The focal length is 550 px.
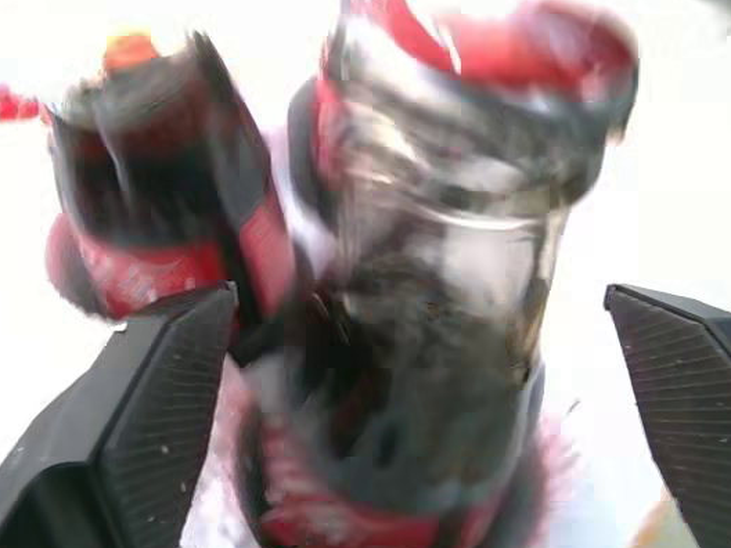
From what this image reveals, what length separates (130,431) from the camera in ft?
0.204

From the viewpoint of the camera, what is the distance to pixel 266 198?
0.439 feet

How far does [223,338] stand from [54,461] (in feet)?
0.120

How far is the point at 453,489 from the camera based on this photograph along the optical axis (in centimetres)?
8.8

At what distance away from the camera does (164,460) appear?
0.070 meters

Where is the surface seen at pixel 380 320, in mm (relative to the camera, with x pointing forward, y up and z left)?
(82, -7, -2)

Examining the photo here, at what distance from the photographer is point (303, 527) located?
0.104 metres

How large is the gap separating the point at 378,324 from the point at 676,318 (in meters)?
0.044

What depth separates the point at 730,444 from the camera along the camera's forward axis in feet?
0.222

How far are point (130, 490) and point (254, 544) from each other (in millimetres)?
56

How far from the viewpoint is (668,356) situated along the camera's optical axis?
82 millimetres

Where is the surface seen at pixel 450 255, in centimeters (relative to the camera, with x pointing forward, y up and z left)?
(7.6, 0.3, -1.2)

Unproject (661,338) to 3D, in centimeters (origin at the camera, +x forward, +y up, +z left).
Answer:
(8.4, -1.0, -4.6)

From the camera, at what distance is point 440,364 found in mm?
82

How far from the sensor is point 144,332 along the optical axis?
0.074 m

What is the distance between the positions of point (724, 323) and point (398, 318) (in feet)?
0.148

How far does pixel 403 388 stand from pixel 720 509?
0.145 ft
